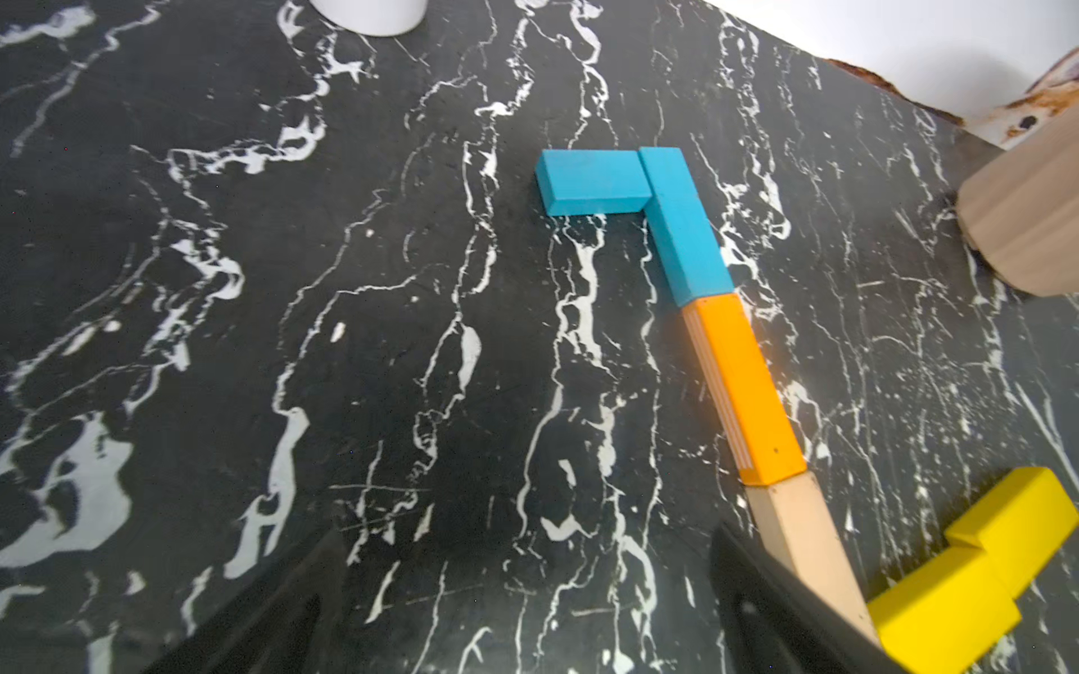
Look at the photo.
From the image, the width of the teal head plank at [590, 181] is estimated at 0.033 m.
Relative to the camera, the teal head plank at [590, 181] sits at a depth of 0.201 m.
